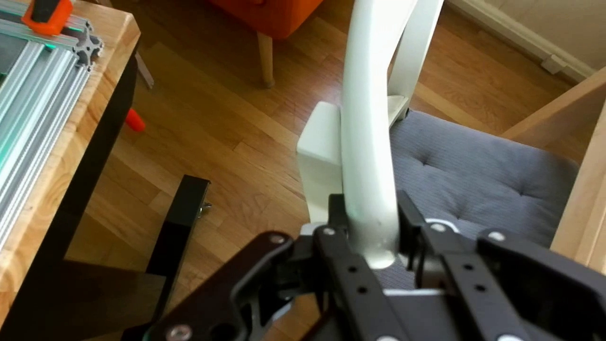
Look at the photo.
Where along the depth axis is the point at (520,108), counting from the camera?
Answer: 55.9 in
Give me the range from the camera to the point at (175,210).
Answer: 36.5 in
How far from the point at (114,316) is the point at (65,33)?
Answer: 17.5 in
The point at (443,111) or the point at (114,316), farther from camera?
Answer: the point at (443,111)
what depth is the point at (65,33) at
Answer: 12.6 in
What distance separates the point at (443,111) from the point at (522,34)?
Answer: 20.2 in
